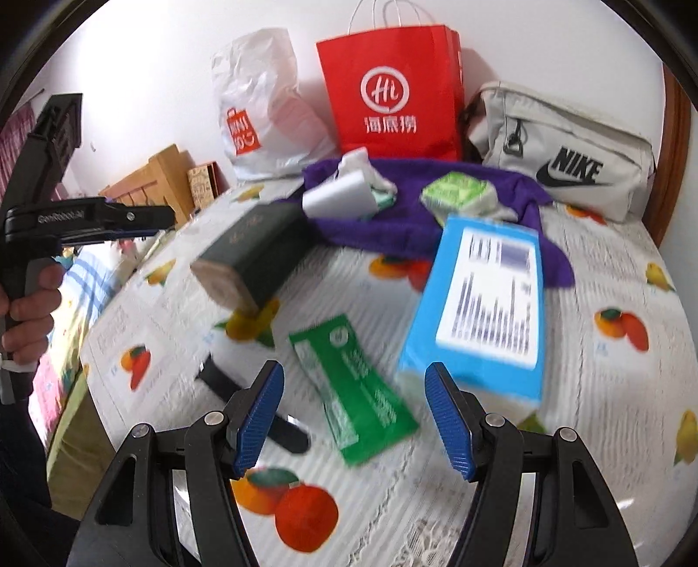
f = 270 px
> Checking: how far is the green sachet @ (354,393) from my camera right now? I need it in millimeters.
185 mm or so.
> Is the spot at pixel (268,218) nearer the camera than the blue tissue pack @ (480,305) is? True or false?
False.
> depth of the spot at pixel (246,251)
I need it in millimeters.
The depth is 238 mm.
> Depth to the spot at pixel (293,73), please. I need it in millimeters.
The depth is 368 mm.
